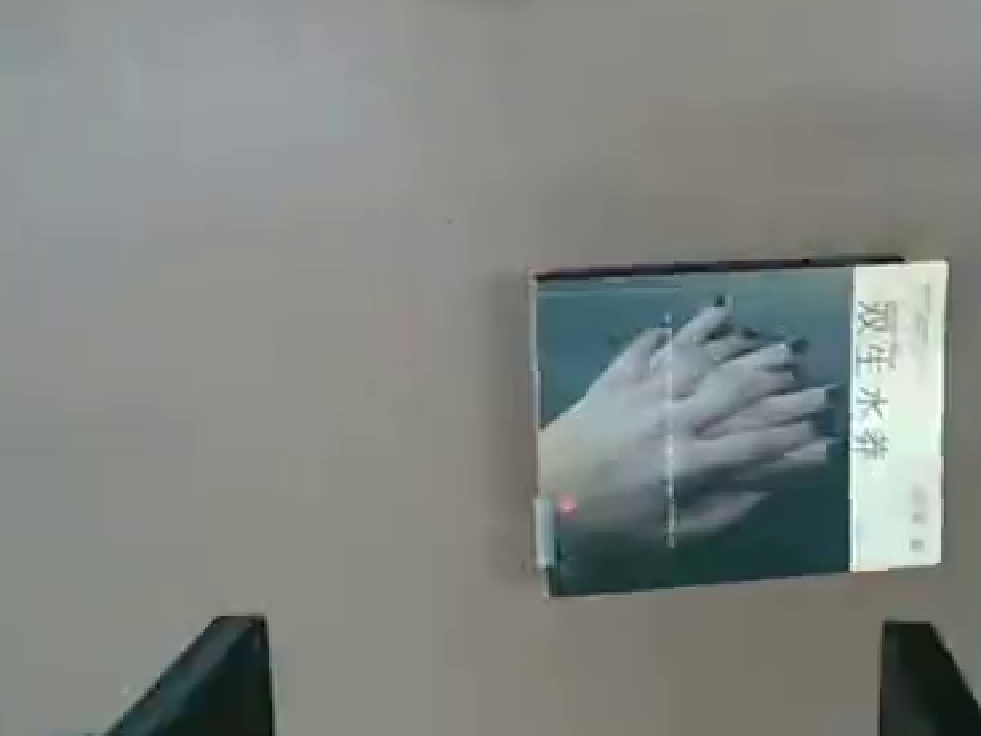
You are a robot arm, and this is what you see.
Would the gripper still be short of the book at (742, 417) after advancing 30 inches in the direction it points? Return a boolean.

False

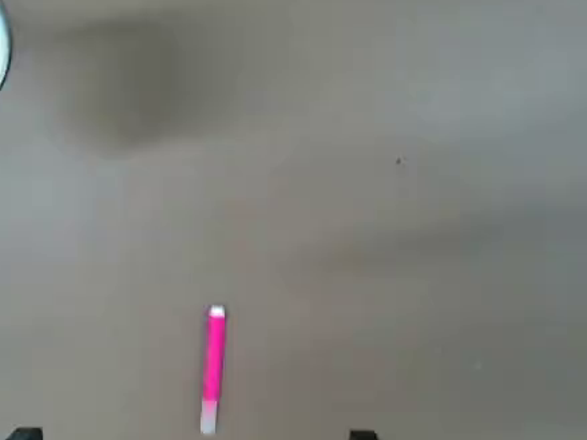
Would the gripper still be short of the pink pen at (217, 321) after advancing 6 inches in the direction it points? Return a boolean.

True

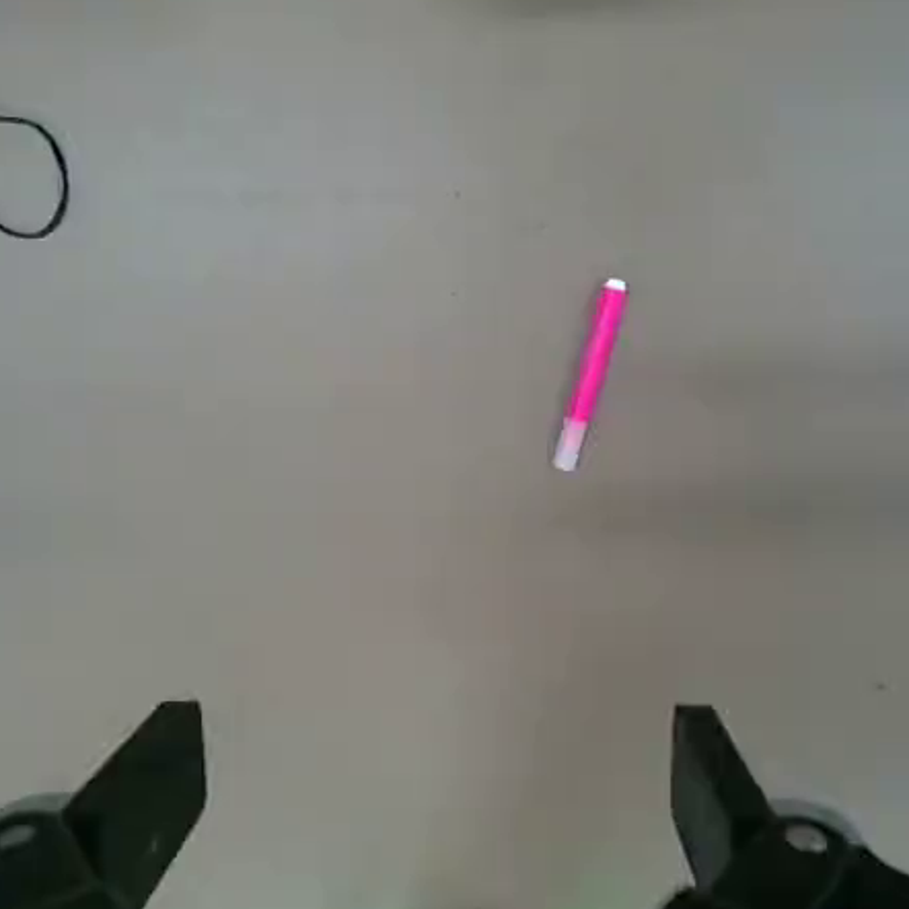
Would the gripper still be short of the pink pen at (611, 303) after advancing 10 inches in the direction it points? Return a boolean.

True

